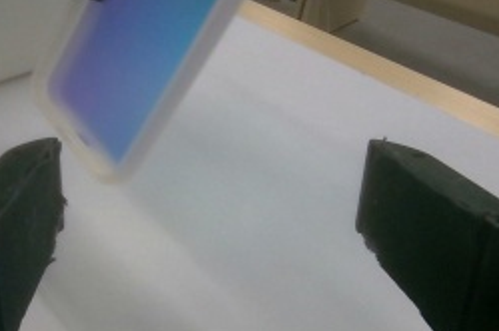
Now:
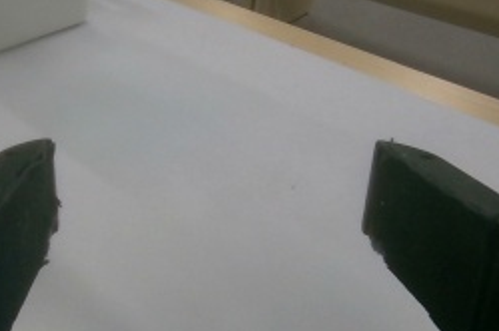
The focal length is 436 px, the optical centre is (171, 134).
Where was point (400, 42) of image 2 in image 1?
[454, 57]
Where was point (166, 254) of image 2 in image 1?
[231, 309]
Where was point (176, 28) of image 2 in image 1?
[238, 48]
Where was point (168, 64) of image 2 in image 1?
[230, 88]
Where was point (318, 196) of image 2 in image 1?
hidden
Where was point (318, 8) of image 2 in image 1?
[368, 16]
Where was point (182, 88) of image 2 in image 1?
[245, 117]
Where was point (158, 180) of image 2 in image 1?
[221, 222]
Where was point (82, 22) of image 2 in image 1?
hidden
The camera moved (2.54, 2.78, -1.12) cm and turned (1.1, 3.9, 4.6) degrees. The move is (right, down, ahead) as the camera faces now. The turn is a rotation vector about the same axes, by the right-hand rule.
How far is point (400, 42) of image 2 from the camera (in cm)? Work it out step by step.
Same point in image 1: (454, 57)
Lens distortion: small
Without the rotation = (454, 57) rotated by (-1.1, -3.9, -4.6) degrees = (406, 48)
Parallax in x = 406 - 400 = 6 px, too small to triangulate
Depth ≈ 198.1 cm
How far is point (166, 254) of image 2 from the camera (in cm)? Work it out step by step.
Same point in image 1: (231, 309)
Lens distortion: small
Without the rotation = (231, 309) rotated by (-1.1, -3.9, -4.6) degrees = (216, 313)
Parallax in y = 313 - 254 = 59 px
Pixels from centre = 313 - 134 = 179 px
Depth = (focal length * move down - pixels from centre * move ahead) / parallax = (436 * 2.78 - 179 * (-1.12)) / 59 = (1212.08 - (-200.48)) / 59 = 1412.56 / 59 = 23.9 cm
